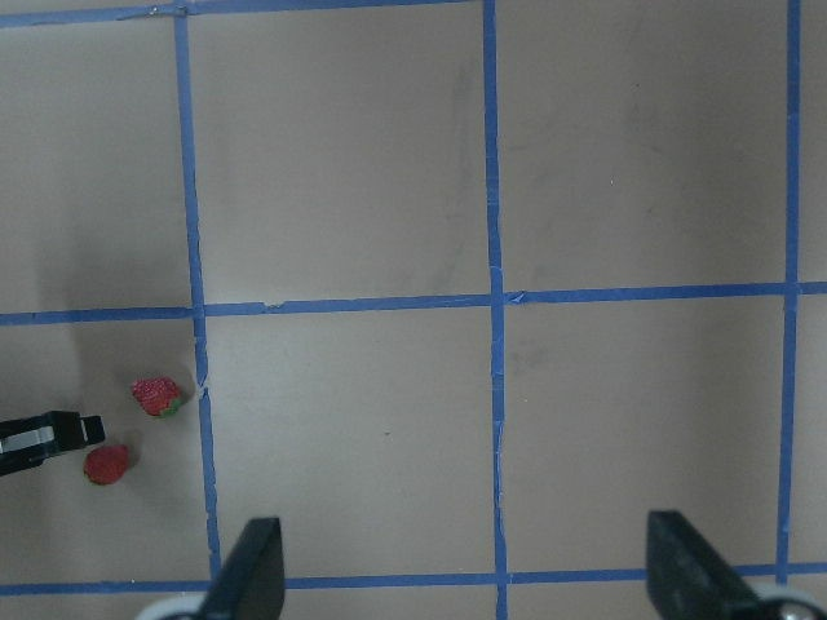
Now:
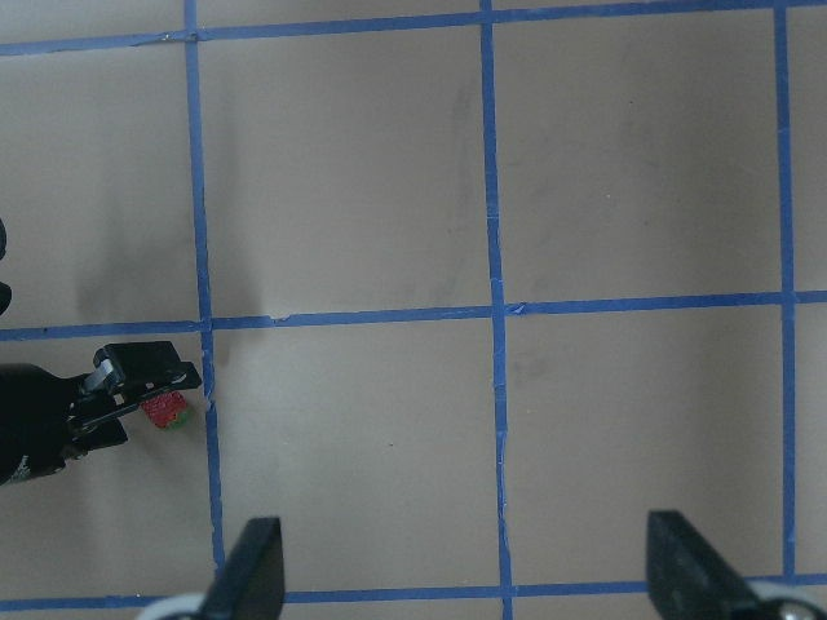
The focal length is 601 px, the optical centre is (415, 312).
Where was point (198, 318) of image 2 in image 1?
[190, 304]
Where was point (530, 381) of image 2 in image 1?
[528, 371]
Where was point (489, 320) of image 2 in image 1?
[487, 309]
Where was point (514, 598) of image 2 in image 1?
[509, 585]
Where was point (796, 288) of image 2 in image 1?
[800, 279]
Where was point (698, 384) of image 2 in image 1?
[697, 374]
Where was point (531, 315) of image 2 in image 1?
[531, 304]
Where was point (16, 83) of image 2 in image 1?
out of view
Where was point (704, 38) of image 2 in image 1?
[715, 18]
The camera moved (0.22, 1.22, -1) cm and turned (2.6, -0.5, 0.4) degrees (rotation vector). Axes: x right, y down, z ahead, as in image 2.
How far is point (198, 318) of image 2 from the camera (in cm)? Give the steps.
Match in image 1: (190, 304)
Lens distortion: small
With the camera's turn undone = (190, 304) rotated by (-2.6, 0.5, -0.4) degrees = (196, 333)
Parallax in y = 333 - 318 = 15 px
Pixels from centre = 333 - 312 = 21 px
Depth = (focal length × move down - pixels from centre × move ahead) / parallax = (601 × 1.22 - 21 × (-1)) / 15 = (733.22 - (-21)) / 15 = 754.22 / 15 = 50.3 cm
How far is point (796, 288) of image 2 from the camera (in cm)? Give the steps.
Match in image 1: (800, 279)
Lens distortion: small
With the camera's turn undone = (800, 279) rotated by (-2.6, 0.5, -0.4) degrees = (807, 303)
Parallax in y = 303 - 288 = 15 px
Pixels from centre = 303 - 312 = -9 px
Depth = (focal length × move down - pixels from centre × move ahead) / parallax = (601 × 1.22 - (-9) × (-1)) / 15 = (733.22 - 9) / 15 = 724.22 / 15 = 48.3 cm
